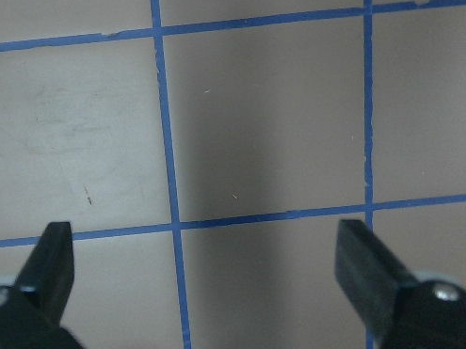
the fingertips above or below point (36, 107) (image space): below
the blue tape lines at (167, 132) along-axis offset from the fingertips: 36 cm
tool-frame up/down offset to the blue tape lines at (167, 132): down: 5 cm
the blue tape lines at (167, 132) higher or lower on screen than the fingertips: higher
